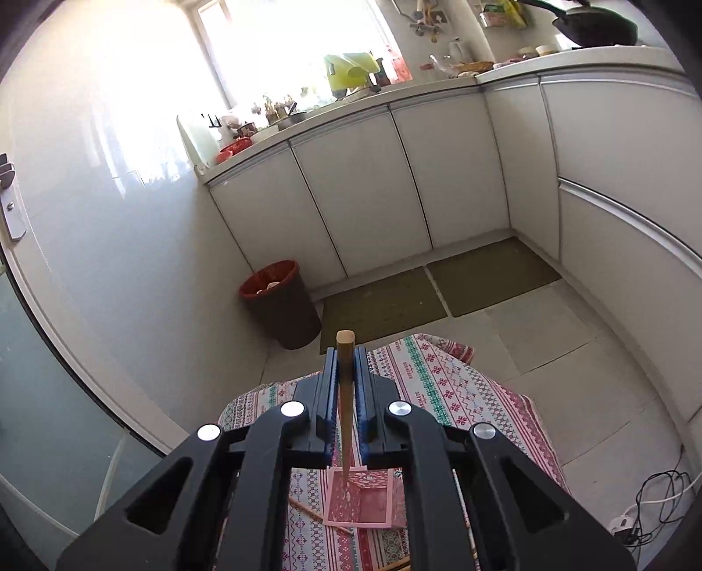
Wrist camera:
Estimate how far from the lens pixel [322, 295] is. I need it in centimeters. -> Its depth is about 128.0 cm.
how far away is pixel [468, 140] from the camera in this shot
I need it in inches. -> Looks like 34.2 in.
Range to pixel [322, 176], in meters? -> I'd say 0.972 m.
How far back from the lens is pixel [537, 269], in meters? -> Estimated at 0.887 m.
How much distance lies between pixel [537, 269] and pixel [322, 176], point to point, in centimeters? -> It's about 92.9 cm.
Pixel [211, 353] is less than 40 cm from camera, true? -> no
